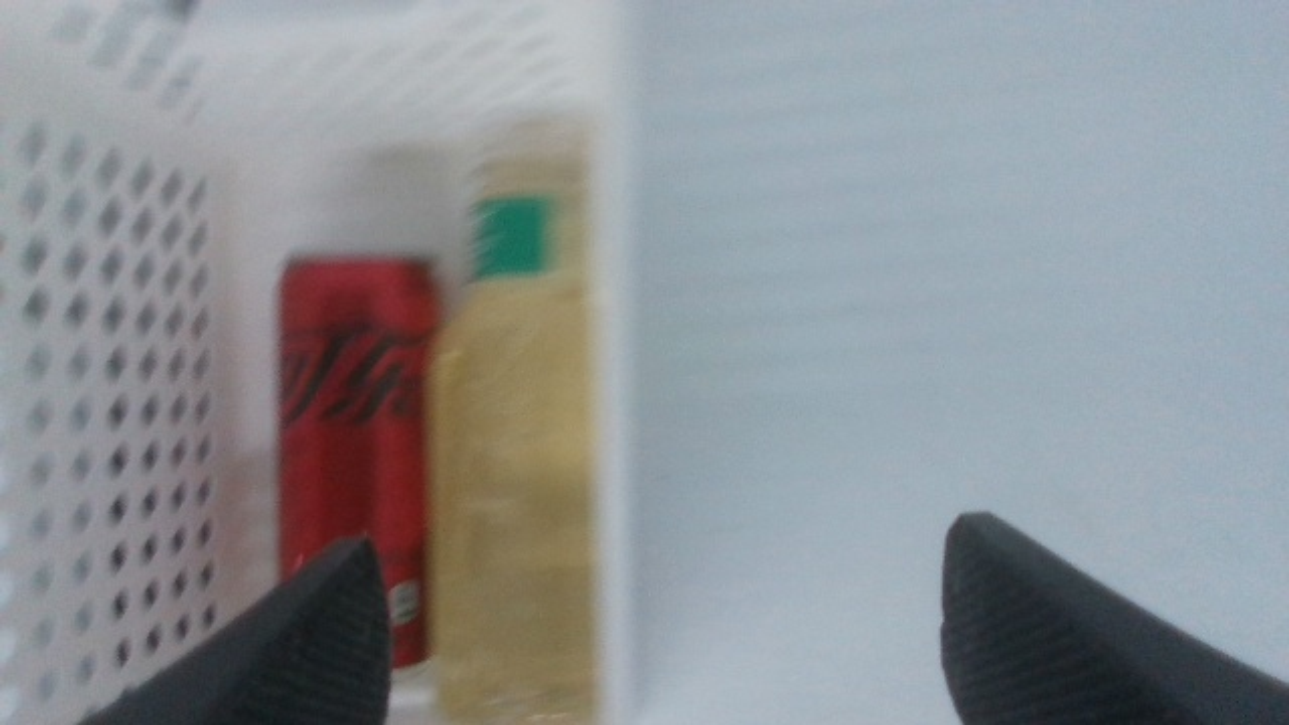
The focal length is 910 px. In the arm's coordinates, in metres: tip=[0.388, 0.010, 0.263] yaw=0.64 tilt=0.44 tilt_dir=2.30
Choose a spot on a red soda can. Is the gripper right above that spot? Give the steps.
Red soda can: pixel (361, 474)
Going straight down, the gripper lands at: (687, 484)
Offset right in the image ~ -0.107 m
Offset up in the image ~ 0.011 m
Image right, in the arm's axes = (cos(yaw), sin(yaw)) = (cos(0.64), sin(0.64)) = (0.802, 0.597)
Image up, in the arm's axes = (-sin(yaw), cos(yaw)) = (-0.597, 0.802)
Move = offset right * image right + offset up * image up = -0.107 * (0.802, 0.597) + 0.011 * (-0.597, 0.802) = (-0.092, -0.055) m
Target = tip + move = (0.388, 0.010) + (-0.092, -0.055) = (0.296, -0.045) m
Distance to move = sqrt((-0.092)**2 + (-0.055)**2) = 0.107 m
Lined up (within 0.02 m)? 0.107 >= 0.02, so no
